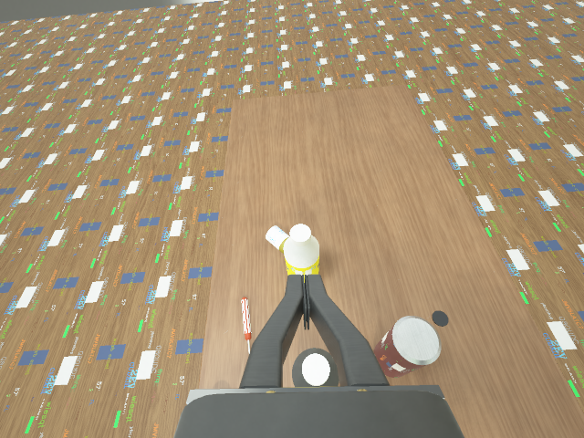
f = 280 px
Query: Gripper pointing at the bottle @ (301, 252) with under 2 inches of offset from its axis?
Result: No
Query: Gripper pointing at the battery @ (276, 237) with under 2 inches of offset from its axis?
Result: No
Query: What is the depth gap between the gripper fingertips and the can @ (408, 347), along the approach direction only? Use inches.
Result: Roughly 2.7 inches
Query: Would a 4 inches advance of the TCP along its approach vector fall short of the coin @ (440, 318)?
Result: Yes
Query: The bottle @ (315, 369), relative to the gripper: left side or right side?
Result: Right
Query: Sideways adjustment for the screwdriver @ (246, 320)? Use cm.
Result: Left: 7.9 centimeters
